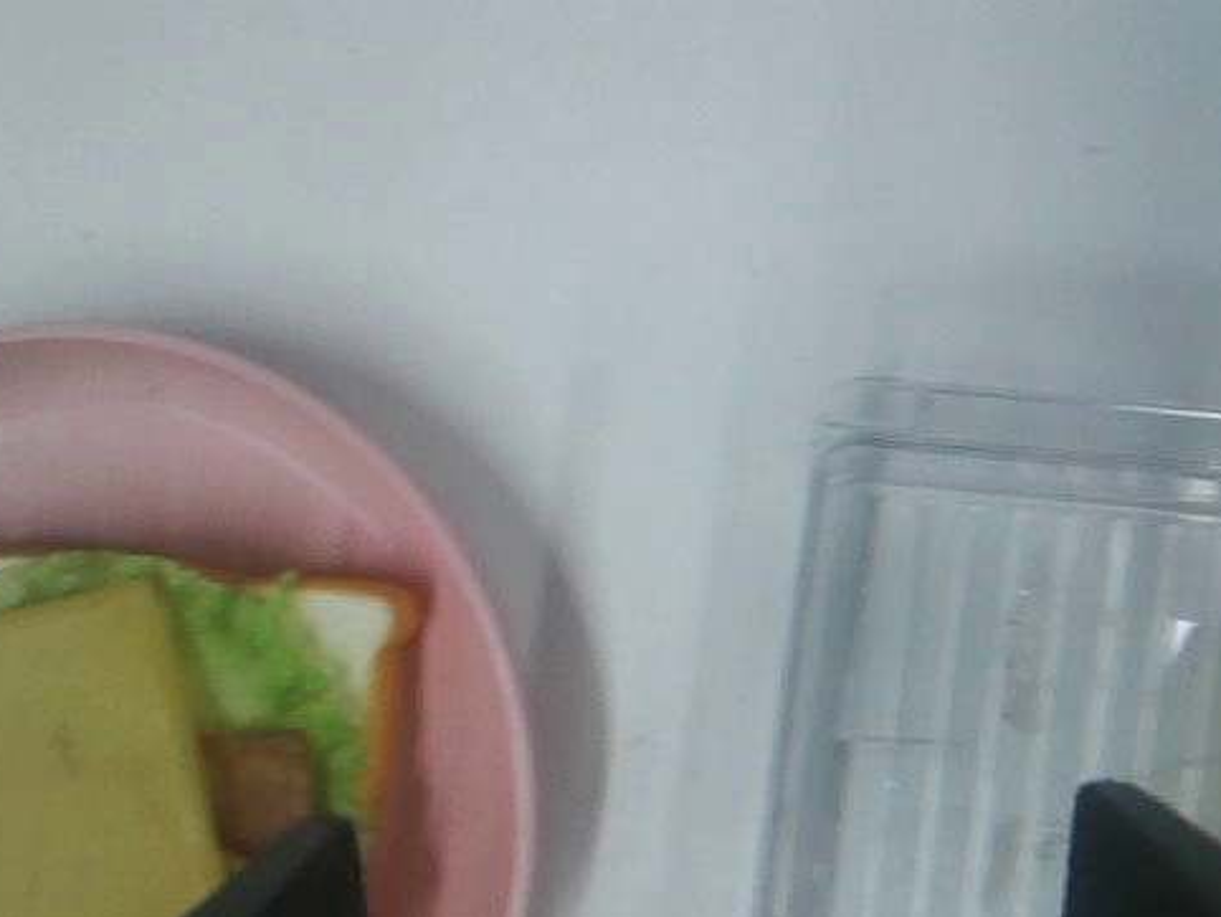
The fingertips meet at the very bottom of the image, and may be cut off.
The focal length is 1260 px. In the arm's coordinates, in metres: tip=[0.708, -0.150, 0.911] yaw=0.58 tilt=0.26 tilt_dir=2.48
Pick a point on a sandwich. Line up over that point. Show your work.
Sandwich: at (110, 720)
Spot straight below the gripper: (739, 613)
Gap right in the picture ≈ -0.130 m
Gap up in the picture ≈ -0.019 m
Picture right, in the arm's axes = (cos(yaw), sin(yaw)) = (cos(0.58), sin(0.58)) = (0.836, 0.548)
Picture up, in the arm's axes = (-sin(yaw), cos(yaw)) = (-0.548, 0.836)
Move = gap right × picture right + gap up × picture up = -0.130 × (0.836, 0.548) + (-0.019) × (-0.548, 0.836) = (-0.098, -0.087) m
Target = tip + move = (0.708, -0.150) + (-0.098, -0.087) = (0.610, -0.237) m
Length of the move = √((-0.098)² + (-0.087)²) = 0.131 m
Already lined up (within 0.02 m)? 0.131 ≥ 0.02, so no
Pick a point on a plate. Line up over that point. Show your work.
Plate: at (41, 431)
Spot straight below the gripper: (739, 613)
Gap right in the picture ≈ -0.158 m
Gap up in the picture ≈ 0.040 m
Picture right, in the arm's axes = (cos(yaw), sin(yaw)) = (cos(0.58), sin(0.58)) = (0.836, 0.548)
Picture up, in the arm's axes = (-sin(yaw), cos(yaw)) = (-0.548, 0.836)
Move = gap right × picture right + gap up × picture up = -0.158 × (0.836, 0.548) + 0.040 × (-0.548, 0.836) = (-0.154, -0.053) m
Target = tip + move = (0.708, -0.150) + (-0.154, -0.053) = (0.554, -0.203) m
Length of the move = √((-0.154)² + (-0.053)²) = 0.163 m
Already lined up (within 0.02 m)? 0.163 ≥ 0.02, so no
